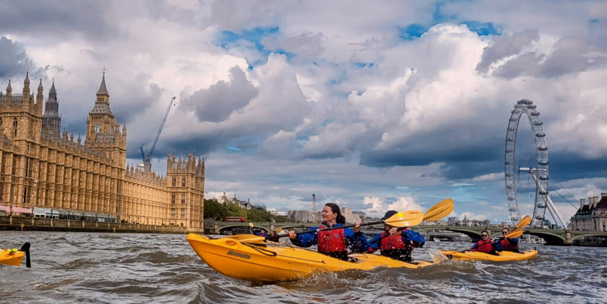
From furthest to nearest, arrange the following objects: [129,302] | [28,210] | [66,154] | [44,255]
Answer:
1. [66,154]
2. [28,210]
3. [44,255]
4. [129,302]

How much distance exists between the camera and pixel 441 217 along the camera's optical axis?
13938mm

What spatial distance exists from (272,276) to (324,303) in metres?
2.13

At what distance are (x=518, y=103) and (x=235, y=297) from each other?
233 feet

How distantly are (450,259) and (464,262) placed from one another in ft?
2.00

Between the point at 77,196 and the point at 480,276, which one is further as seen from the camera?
the point at 77,196

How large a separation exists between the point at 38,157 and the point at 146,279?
57321 mm

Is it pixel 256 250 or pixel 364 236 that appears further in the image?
pixel 364 236

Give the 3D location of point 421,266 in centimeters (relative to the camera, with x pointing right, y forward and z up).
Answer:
(317, 1351, -306)

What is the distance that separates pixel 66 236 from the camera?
1448 inches

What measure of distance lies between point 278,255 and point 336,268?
1.45m

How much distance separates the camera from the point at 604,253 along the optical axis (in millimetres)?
45688

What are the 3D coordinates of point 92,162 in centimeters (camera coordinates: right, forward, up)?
(-3214, 7688, -167)

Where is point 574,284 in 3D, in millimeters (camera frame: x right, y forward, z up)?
(7465, 13875, -3647)

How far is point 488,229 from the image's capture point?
78562 millimetres

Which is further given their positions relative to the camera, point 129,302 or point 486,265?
point 486,265

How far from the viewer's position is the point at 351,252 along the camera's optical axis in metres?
13.1

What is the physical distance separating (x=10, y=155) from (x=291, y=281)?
5495cm

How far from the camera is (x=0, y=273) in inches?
419

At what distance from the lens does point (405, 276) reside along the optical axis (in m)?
12.4

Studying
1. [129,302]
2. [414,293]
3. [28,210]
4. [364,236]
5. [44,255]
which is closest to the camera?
[129,302]

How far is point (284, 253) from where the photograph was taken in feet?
35.7

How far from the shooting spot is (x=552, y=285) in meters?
13.6
